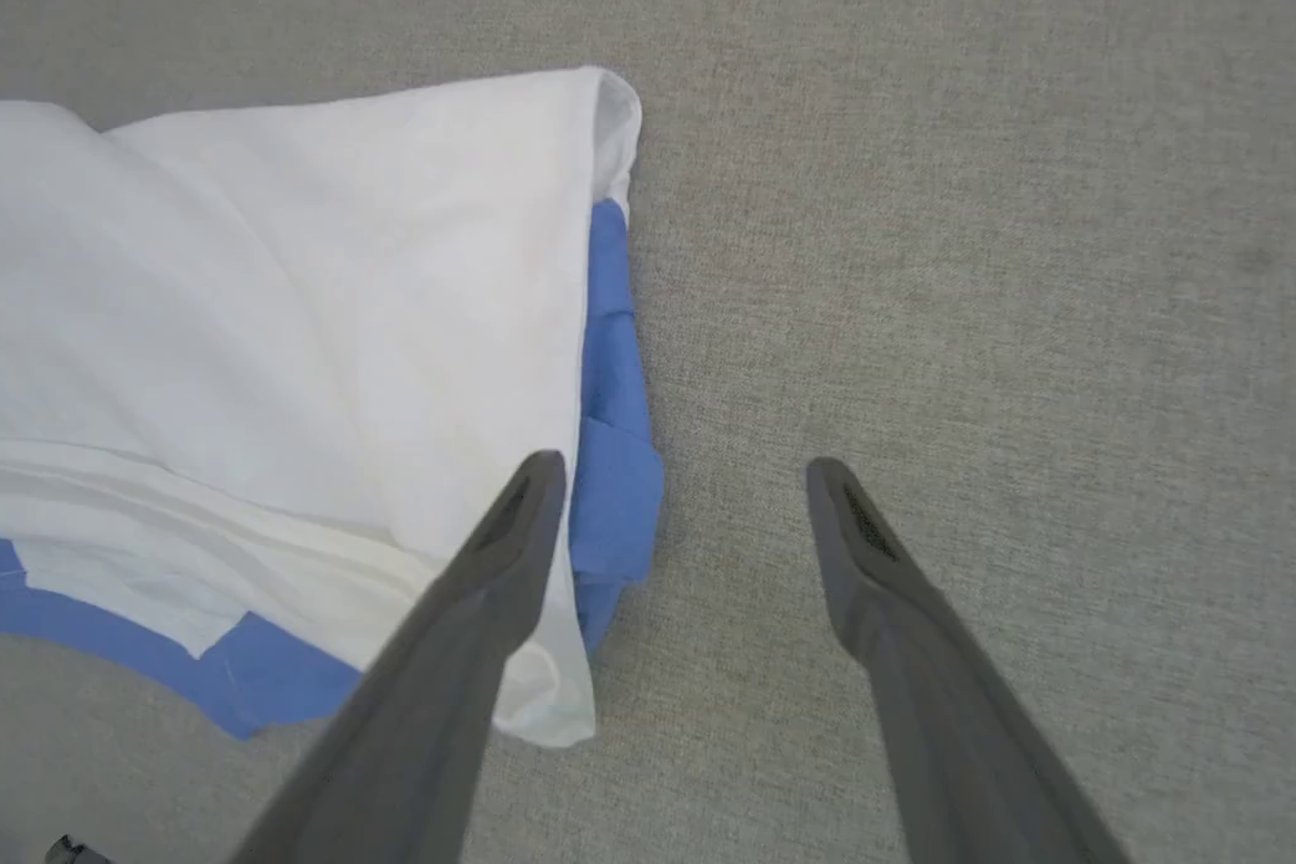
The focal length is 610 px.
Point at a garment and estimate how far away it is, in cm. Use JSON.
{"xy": [241, 331], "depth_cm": 18.0}
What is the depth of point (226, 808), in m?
0.187
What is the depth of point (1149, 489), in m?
0.136
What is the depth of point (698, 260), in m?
0.173
